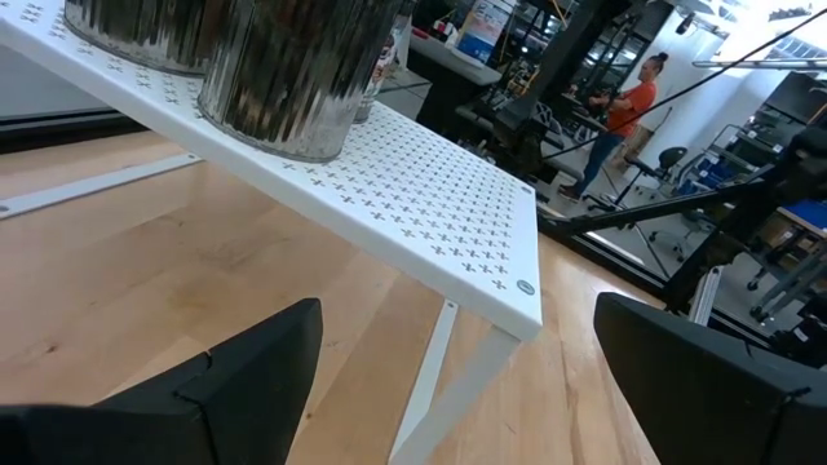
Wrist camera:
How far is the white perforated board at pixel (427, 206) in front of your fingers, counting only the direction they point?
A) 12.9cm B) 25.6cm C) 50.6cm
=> A)
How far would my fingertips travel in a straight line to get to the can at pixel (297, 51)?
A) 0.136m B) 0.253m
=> A)
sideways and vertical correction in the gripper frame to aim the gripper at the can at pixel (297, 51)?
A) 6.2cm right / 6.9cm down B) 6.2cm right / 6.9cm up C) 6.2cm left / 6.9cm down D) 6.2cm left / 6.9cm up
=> D)
